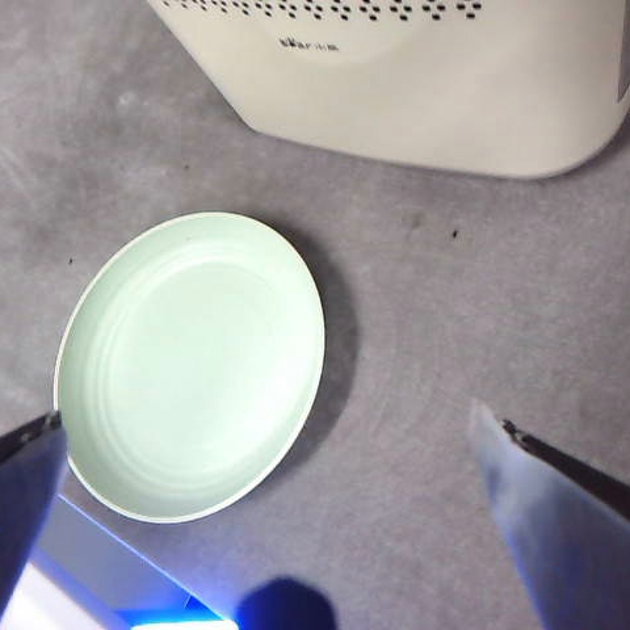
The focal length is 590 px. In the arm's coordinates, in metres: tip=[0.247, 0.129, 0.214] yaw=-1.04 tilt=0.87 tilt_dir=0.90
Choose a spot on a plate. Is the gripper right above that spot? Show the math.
Plate: at (190, 364)
Going straight down, the gripper lands at: (428, 515)
Error right in the image ≈ -0.145 m
Error up in the image ≈ 0.098 m
Image right, in the arm's axes = (cos(yaw), sin(yaw)) = (cos(-1.04), sin(-1.04)) = (0.506, -0.862)
Image up, in the arm's axes = (-sin(yaw), cos(yaw)) = (0.862, 0.506)
Move = error right × image right + error up × image up = -0.145 × (0.506, -0.862) + 0.098 × (0.862, 0.506) = (0.011, 0.175) m
Goal = tip + move = (0.247, 0.129) + (0.011, 0.175) = (0.258, 0.304) m
Distance to move = √(0.011² + 0.175²) = 0.175 m
Lined up (within 0.02 m)? 0.175 ≥ 0.02, so no
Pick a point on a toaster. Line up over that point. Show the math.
Toaster: at (508, 88)
Going straight down, the gripper lands at: (428, 515)
Error right in the image ≈ 0.067 m
Error up in the image ≈ 0.162 m
Image right, in the arm's axes = (cos(yaw), sin(yaw)) = (cos(-1.04), sin(-1.04)) = (0.506, -0.862)
Image up, in the arm's axes = (-sin(yaw), cos(yaw)) = (0.862, 0.506)
Move = error right × image right + error up × image up = 0.067 × (0.506, -0.862) + 0.162 × (0.862, 0.506) = (0.174, 0.024) m
Goal = tip + move = (0.247, 0.129) + (0.174, 0.024) = (0.421, 0.153) m
Distance to move = √(0.174² + 0.024²) = 0.176 m
Lined up before moving (within 0.02 m)? 0.176 ≥ 0.02, so no
